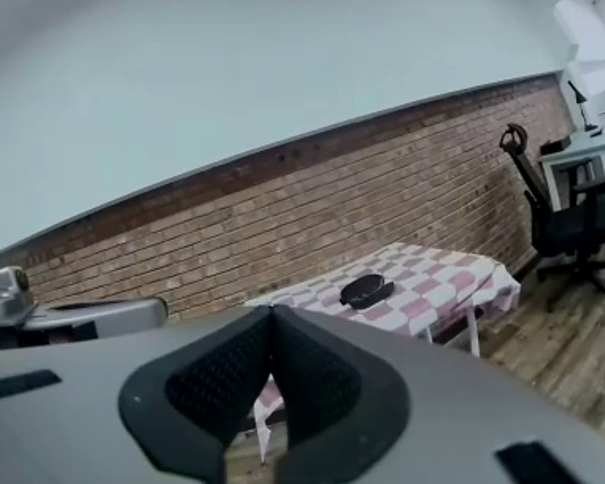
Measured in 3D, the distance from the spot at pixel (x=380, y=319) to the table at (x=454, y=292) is 23.4 cm.
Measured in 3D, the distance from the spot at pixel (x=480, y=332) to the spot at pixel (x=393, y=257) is 104.3 cm.
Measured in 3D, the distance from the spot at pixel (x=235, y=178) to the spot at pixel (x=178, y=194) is 29.8 cm.
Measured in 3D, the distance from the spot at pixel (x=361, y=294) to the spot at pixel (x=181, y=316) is 87.8 cm.
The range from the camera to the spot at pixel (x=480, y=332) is 145.4 cm.
